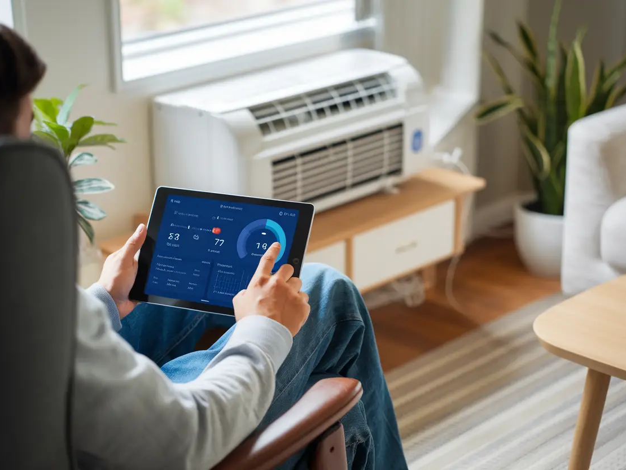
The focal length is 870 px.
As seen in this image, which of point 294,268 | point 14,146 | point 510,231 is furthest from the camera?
point 510,231

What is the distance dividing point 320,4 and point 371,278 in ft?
3.00

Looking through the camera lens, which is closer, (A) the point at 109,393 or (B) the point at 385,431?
(A) the point at 109,393

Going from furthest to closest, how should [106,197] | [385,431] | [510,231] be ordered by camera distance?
1. [510,231]
2. [106,197]
3. [385,431]

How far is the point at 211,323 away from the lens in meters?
1.47

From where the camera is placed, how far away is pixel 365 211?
7.97 ft

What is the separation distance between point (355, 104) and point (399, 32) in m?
0.45

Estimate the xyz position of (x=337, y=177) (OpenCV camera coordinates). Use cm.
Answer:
(7, -16, 240)

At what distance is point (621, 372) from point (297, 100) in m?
1.16

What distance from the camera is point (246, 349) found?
3.47 feet

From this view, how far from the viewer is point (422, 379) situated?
2282 millimetres

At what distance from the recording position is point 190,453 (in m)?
0.95

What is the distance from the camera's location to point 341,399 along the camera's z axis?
3.54 ft

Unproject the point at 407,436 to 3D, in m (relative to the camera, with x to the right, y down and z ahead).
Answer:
(0.22, 0.47, 2.03)

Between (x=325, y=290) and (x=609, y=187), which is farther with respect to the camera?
(x=609, y=187)

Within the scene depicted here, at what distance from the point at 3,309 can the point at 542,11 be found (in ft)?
9.33

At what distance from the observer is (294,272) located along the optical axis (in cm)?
125

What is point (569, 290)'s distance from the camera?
2529mm

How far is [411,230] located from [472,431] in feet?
2.21

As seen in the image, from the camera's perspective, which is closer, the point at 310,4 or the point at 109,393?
the point at 109,393

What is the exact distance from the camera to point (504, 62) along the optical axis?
3.03m

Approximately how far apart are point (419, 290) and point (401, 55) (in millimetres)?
751

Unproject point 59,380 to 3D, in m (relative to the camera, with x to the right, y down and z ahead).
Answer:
(-0.22, 0.12, 0.74)
